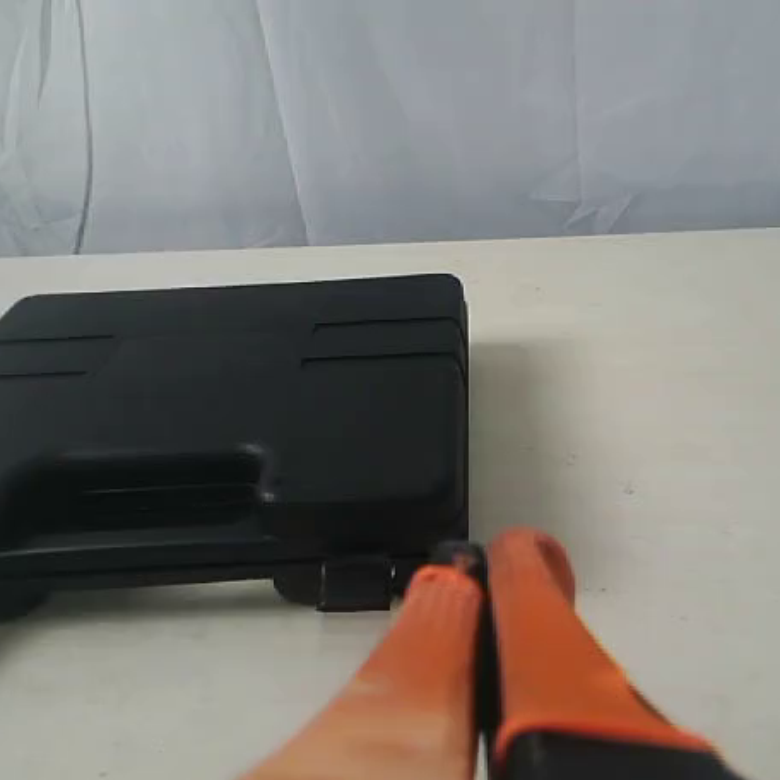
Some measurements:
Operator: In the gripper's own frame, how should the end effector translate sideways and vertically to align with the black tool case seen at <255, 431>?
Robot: Go 10.2 centimetres to the left and 8.3 centimetres down.
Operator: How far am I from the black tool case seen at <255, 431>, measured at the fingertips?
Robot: I estimate 27.8 centimetres.
